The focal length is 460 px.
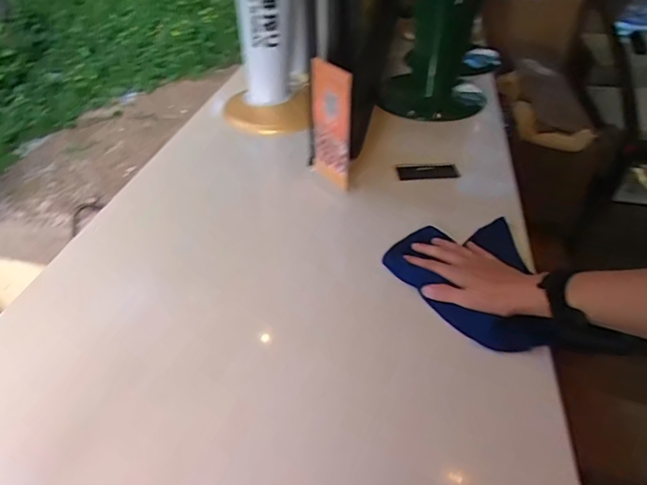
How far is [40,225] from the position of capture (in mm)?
2070

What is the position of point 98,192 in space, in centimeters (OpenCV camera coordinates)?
(-110.8, -24.7, 217.9)

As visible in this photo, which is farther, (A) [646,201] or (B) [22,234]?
(B) [22,234]

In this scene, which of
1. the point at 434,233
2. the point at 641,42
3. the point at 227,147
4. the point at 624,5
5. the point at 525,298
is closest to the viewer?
the point at 525,298

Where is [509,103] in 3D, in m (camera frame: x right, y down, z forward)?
(0.606, -0.455, 1.552)

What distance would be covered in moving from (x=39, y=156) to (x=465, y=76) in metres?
2.187

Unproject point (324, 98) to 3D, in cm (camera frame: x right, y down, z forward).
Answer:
(0.0, -23.0, 73.6)

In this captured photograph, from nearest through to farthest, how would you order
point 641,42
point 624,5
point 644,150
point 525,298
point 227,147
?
point 525,298, point 227,147, point 644,150, point 641,42, point 624,5

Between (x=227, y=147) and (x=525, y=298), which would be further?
(x=227, y=147)

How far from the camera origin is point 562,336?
54.3cm

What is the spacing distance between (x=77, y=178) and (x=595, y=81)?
2362 millimetres

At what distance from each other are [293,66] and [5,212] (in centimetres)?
184.3

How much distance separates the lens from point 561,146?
1443mm

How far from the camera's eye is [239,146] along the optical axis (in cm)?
97.0

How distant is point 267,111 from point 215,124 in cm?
11.5

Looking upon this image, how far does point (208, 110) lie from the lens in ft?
3.134

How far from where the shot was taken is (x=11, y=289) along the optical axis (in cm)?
195.7

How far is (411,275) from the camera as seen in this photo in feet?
2.067

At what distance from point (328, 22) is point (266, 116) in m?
0.298

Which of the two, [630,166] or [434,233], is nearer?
[434,233]

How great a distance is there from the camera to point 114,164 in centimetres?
236.7

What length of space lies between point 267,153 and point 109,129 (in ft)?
6.372

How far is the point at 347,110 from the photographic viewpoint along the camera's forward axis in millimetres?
695
